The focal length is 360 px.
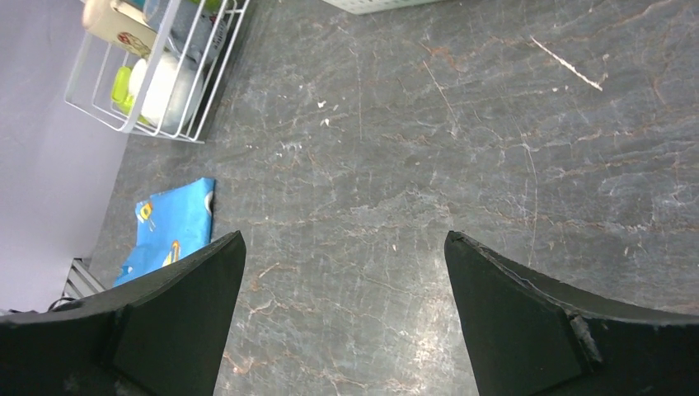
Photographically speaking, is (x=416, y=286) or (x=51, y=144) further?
(x=51, y=144)

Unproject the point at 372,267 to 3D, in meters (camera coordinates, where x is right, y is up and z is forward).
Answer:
(0.022, -0.060, 0.313)

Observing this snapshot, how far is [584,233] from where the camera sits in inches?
8.94

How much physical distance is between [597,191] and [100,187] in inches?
33.76

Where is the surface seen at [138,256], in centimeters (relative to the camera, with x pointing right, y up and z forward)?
(-31.1, -8.6, 52.7)

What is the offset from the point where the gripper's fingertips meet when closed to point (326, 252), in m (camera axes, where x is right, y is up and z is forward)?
(-0.019, -0.035, 0.198)

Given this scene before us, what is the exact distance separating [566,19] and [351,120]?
0.195 m

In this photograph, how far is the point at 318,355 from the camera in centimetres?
32.9

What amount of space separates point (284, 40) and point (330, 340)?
0.364m

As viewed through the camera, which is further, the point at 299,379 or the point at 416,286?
the point at 299,379

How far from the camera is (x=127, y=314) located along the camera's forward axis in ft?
0.231

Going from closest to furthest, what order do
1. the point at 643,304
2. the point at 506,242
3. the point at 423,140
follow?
1. the point at 643,304
2. the point at 506,242
3. the point at 423,140

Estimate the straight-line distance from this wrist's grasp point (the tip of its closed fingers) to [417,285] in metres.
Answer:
0.157

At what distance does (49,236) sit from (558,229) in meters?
0.864

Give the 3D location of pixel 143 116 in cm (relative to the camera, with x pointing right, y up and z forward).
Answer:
(-27.8, 11.2, 48.2)

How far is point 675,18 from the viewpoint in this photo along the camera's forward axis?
8.74 inches

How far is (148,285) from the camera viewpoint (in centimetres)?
8.8

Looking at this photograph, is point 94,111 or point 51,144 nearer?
point 94,111

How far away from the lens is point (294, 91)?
42.5 centimetres

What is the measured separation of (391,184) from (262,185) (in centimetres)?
17.5

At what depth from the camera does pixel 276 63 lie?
457 mm

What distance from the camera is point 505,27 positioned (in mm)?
285

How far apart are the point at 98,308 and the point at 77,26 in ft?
2.715

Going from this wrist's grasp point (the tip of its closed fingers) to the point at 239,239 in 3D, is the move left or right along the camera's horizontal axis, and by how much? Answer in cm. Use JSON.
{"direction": "left", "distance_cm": 4.2}

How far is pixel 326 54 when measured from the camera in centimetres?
40.5

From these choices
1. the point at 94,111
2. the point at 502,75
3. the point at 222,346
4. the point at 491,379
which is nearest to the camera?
the point at 491,379

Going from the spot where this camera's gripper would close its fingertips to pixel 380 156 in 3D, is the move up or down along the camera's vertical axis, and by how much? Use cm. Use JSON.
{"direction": "up", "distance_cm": 5.7}
